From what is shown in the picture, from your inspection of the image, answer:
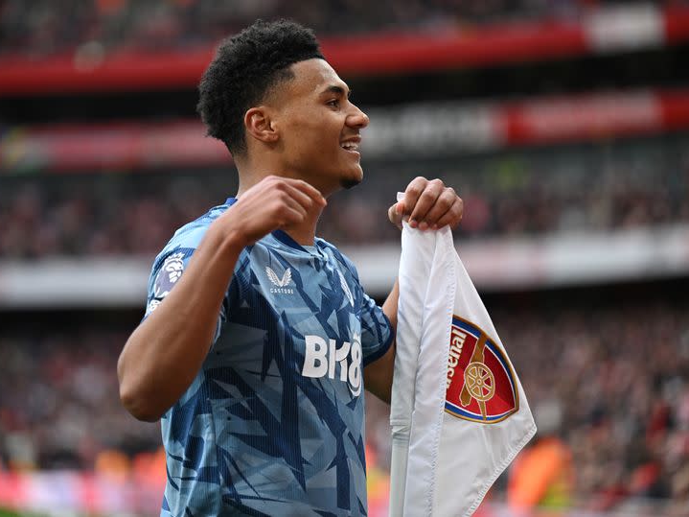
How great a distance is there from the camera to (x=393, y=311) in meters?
3.24

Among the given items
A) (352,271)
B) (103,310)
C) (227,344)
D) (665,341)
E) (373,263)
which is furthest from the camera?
(103,310)

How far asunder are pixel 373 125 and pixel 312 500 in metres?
24.9

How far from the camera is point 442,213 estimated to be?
3108 mm

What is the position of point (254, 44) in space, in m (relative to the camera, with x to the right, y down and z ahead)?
(-0.24, -0.57, 2.88)

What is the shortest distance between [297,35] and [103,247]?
25261mm

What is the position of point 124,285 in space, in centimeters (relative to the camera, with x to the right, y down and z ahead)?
(-554, 67, 2715)

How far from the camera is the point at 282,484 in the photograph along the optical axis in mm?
2453

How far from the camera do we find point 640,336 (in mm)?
16674

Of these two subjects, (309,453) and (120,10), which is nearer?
(309,453)

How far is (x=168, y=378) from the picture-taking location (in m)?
2.20

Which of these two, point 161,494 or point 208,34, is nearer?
point 161,494

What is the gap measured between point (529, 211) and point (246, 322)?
70.5 ft

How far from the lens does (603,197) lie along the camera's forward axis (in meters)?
22.5

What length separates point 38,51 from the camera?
97.7 feet

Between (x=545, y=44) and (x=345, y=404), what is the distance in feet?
75.3

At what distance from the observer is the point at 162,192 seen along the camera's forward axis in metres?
30.4

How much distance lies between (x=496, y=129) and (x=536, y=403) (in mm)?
11969

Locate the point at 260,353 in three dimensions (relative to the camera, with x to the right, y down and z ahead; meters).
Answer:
(-0.19, 0.22, 2.48)

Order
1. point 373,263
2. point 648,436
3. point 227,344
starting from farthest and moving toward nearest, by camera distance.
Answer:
point 373,263
point 648,436
point 227,344

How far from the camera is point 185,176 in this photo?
99.3 ft

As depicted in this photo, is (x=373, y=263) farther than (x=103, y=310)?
No

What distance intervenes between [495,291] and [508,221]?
282 centimetres
